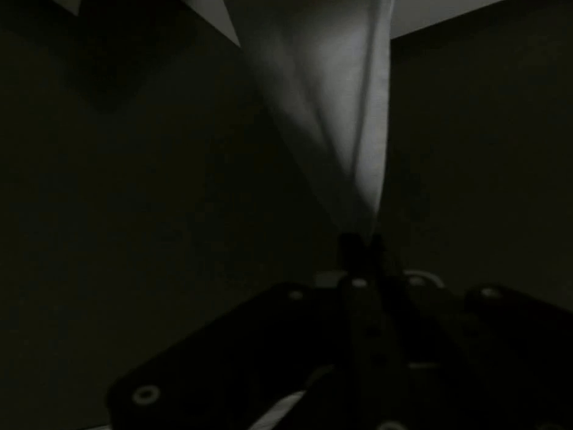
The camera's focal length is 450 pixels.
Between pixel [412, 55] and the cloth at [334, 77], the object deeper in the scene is pixel [412, 55].
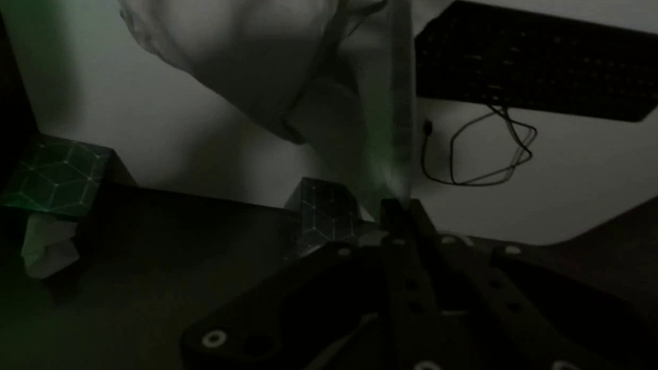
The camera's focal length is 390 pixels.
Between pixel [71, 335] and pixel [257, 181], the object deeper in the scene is pixel [257, 181].
